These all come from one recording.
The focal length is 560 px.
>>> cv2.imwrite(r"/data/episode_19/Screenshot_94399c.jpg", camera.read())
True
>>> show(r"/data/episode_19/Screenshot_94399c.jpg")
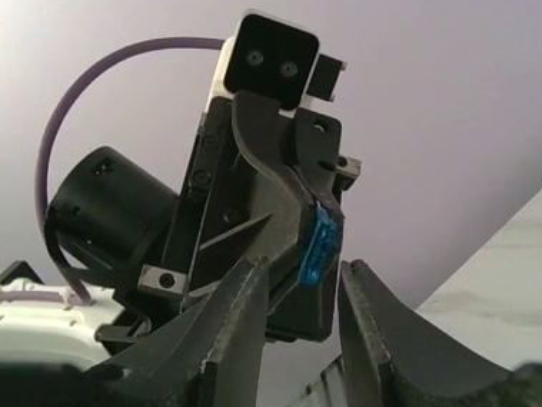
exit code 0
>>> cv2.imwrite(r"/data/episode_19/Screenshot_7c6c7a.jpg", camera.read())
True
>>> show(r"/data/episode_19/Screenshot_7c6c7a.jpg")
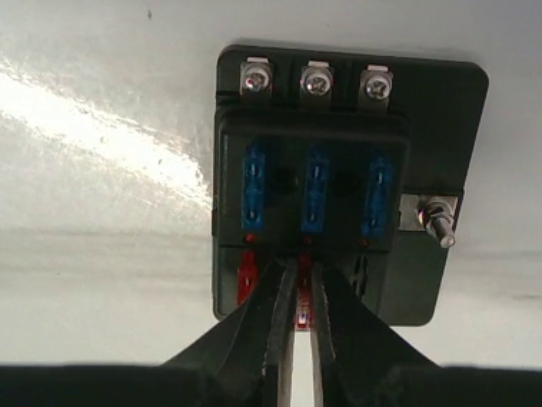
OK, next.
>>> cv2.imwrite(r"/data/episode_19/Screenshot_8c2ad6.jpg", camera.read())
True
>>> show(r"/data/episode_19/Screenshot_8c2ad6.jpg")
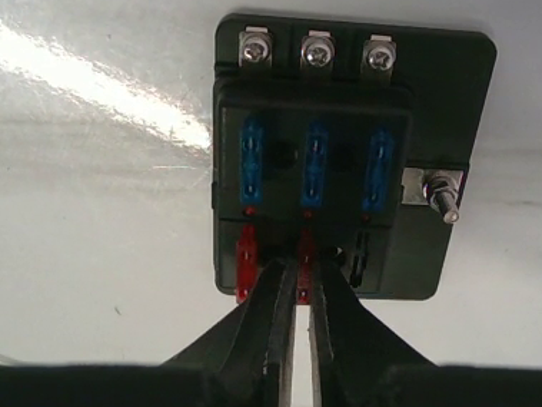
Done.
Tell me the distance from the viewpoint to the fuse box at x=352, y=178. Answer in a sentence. The z-distance from the camera to the fuse box at x=352, y=178 is 13.9 centimeters.
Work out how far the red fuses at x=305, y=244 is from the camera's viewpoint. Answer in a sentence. The red fuses at x=305, y=244 sit 14.7 centimeters from the camera.
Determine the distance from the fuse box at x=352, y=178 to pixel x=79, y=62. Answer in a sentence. Pixel x=79, y=62 lies at a distance from the fuse box at x=352, y=178 of about 7.5 centimeters.
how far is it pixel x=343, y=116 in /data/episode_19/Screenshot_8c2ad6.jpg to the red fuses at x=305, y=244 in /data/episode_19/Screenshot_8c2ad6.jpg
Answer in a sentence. The 3D distance between pixel x=343, y=116 in /data/episode_19/Screenshot_8c2ad6.jpg and the red fuses at x=305, y=244 in /data/episode_19/Screenshot_8c2ad6.jpg comes to 3.6 centimeters.
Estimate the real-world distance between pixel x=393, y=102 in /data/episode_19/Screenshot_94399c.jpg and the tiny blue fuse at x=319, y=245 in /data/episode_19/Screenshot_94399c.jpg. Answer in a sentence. The Euclidean distance from pixel x=393, y=102 in /data/episode_19/Screenshot_94399c.jpg to the tiny blue fuse at x=319, y=245 in /data/episode_19/Screenshot_94399c.jpg measures 59.8 centimeters.
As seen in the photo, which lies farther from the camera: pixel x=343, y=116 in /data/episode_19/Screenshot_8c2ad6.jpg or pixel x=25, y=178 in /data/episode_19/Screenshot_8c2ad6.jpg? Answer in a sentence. Looking at pixel x=343, y=116 in /data/episode_19/Screenshot_8c2ad6.jpg and pixel x=25, y=178 in /data/episode_19/Screenshot_8c2ad6.jpg, the one further back is pixel x=25, y=178 in /data/episode_19/Screenshot_8c2ad6.jpg.
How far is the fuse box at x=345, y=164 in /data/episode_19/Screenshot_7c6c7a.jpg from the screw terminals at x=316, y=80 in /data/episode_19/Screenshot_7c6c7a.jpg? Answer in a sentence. Measured point to point, the fuse box at x=345, y=164 in /data/episode_19/Screenshot_7c6c7a.jpg and the screw terminals at x=316, y=80 in /data/episode_19/Screenshot_7c6c7a.jpg are 2.2 centimeters apart.
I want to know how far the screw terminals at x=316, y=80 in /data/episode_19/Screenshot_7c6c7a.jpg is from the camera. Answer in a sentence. The distance from the camera to the screw terminals at x=316, y=80 in /data/episode_19/Screenshot_7c6c7a.jpg comes out to 14.0 centimeters.
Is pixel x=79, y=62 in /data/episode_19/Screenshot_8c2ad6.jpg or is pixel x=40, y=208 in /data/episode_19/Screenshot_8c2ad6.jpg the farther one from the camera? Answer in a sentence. Comparing pixel x=79, y=62 in /data/episode_19/Screenshot_8c2ad6.jpg with pixel x=40, y=208 in /data/episode_19/Screenshot_8c2ad6.jpg, the object at greater depth is pixel x=40, y=208 in /data/episode_19/Screenshot_8c2ad6.jpg.
